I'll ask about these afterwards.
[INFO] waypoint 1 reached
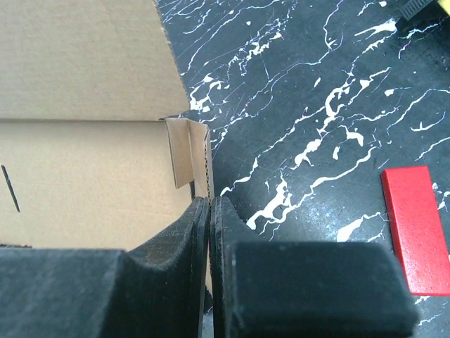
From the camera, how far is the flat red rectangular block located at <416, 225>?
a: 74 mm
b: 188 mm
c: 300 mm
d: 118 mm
b
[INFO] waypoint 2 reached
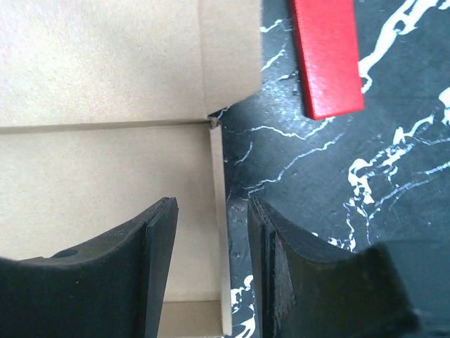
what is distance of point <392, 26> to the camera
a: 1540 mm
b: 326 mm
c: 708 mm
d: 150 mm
d
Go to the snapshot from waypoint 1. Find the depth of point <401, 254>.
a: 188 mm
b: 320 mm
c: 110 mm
a
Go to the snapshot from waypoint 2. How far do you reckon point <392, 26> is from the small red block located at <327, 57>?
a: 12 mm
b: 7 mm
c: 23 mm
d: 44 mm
d
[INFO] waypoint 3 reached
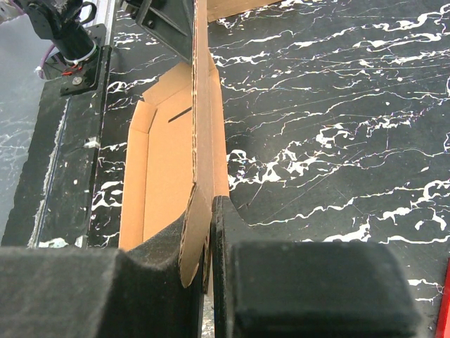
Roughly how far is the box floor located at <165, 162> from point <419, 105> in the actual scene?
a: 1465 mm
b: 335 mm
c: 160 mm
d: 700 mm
b
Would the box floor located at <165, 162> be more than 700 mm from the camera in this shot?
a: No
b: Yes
a
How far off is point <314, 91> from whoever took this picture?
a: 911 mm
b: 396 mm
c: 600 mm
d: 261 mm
b
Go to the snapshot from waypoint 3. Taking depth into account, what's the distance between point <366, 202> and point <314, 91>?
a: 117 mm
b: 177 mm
b
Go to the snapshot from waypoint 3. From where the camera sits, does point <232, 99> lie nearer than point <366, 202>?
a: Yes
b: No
b
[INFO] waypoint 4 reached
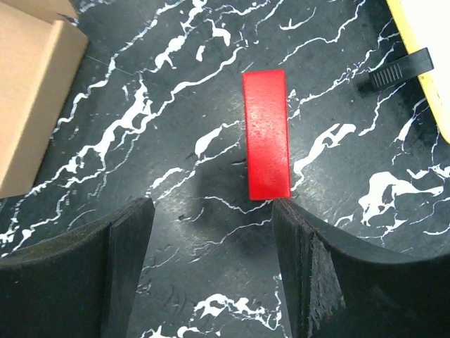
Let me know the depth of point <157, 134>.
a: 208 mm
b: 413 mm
a
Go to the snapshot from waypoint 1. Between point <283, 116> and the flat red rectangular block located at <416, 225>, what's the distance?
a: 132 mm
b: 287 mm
a
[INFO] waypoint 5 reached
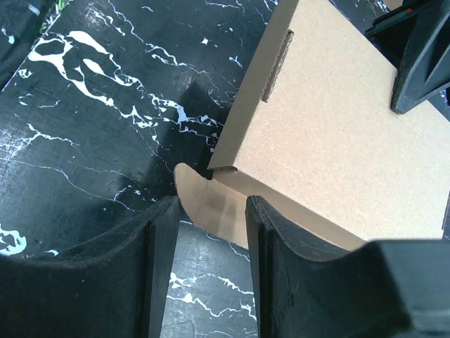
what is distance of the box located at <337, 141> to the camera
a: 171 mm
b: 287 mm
a
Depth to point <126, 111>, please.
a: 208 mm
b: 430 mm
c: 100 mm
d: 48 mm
a
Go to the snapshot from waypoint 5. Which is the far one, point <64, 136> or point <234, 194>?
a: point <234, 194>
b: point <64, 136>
b
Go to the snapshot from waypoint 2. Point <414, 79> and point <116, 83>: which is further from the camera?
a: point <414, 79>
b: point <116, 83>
a
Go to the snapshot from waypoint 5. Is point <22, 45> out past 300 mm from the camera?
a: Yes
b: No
b
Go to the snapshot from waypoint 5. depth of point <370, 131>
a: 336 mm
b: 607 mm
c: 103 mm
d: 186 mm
d
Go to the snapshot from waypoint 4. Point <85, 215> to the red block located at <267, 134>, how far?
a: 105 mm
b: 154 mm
b
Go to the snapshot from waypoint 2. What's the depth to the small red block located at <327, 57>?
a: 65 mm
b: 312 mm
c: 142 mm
c
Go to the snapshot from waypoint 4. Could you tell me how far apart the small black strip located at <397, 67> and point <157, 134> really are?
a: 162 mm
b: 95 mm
a
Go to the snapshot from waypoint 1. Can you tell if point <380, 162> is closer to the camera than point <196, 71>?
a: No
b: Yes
b
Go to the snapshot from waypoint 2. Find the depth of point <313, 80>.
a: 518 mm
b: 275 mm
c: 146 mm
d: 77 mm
c
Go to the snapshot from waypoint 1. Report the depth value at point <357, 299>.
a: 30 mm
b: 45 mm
a
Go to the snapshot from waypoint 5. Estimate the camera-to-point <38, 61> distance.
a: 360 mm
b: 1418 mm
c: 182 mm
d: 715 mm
c
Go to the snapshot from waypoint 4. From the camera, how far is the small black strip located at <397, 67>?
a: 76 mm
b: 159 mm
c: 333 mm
b
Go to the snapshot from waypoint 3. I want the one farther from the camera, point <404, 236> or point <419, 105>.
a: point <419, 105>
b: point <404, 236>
a
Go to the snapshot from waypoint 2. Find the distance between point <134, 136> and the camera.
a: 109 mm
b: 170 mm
b
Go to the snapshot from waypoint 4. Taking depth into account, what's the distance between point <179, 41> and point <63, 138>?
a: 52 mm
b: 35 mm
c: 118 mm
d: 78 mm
c
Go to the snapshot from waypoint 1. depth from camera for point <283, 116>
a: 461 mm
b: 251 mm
b
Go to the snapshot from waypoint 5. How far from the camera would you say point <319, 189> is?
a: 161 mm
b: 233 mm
a
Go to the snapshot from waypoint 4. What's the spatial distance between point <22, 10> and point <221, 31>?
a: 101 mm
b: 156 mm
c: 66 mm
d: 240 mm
b
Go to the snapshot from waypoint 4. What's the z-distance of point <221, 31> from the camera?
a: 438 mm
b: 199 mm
b
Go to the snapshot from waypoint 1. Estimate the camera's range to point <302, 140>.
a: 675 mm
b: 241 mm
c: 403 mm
b
